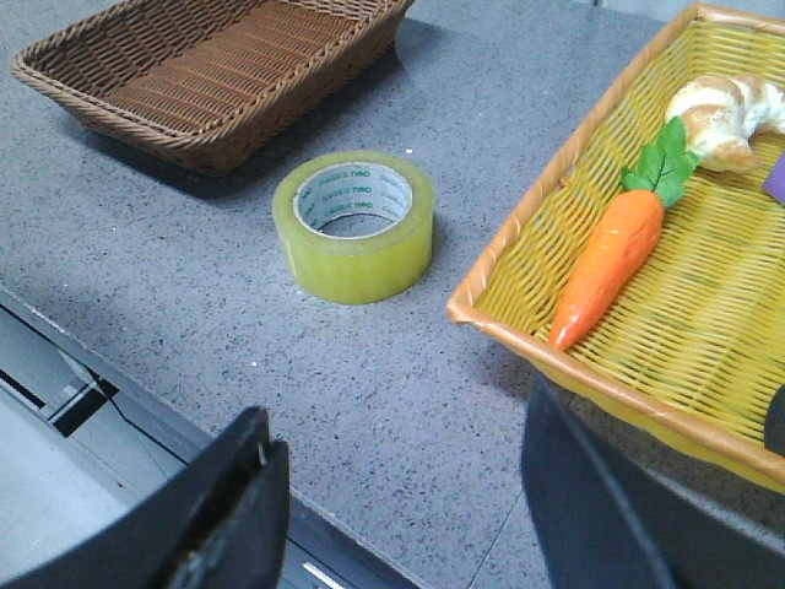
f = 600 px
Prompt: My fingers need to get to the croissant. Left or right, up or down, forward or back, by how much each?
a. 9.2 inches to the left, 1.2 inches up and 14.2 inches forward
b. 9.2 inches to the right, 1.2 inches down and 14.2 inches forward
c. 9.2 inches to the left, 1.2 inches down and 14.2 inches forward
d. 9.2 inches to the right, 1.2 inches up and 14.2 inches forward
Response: d

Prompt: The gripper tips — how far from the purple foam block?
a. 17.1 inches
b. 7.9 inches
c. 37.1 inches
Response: a

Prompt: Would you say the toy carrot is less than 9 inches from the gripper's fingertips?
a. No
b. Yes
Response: a

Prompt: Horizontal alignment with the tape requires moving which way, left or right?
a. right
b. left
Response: b

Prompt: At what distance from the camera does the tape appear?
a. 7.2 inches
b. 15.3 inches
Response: b

